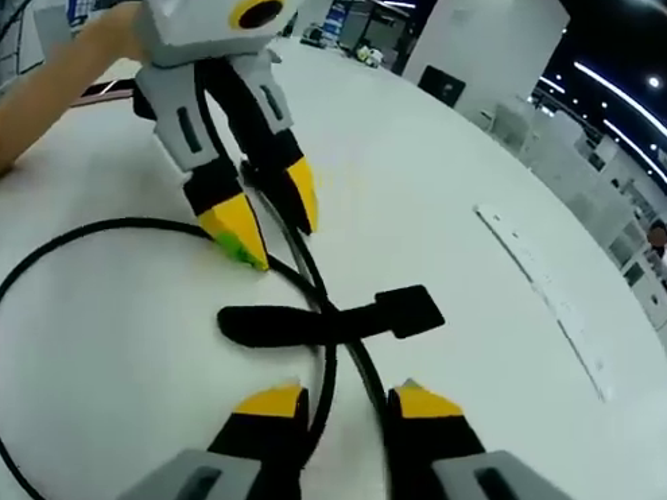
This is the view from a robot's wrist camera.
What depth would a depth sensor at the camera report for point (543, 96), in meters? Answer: Somewhere near 3.75 metres.
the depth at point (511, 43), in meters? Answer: Estimated at 1.86 metres.
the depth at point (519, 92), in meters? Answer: Close to 2.21 metres.
